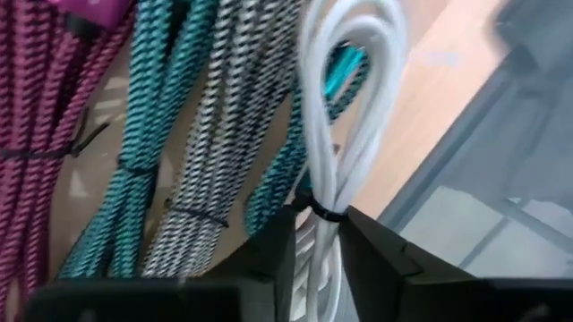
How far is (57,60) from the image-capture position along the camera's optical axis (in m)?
0.08

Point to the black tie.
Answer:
(324, 215)

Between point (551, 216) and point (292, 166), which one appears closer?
point (292, 166)

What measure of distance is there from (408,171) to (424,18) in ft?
0.24

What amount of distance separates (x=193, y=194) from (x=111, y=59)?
0.161ft

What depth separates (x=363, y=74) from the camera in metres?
0.10

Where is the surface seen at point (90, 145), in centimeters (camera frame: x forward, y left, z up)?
(9.6, 6.6, 0.6)

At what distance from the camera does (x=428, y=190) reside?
0.542 ft

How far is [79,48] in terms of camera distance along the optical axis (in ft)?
0.27

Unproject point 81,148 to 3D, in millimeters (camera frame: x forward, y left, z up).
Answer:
(95, 69, 5)

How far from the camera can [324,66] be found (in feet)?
0.30

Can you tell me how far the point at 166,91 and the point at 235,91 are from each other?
2.1cm

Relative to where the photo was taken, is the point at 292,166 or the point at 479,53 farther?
the point at 479,53

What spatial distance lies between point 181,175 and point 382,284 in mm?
72

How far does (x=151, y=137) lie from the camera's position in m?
0.09

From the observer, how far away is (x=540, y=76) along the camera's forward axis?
0.15m

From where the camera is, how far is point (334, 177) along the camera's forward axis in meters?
0.10

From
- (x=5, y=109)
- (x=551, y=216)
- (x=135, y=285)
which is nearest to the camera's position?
(x=135, y=285)
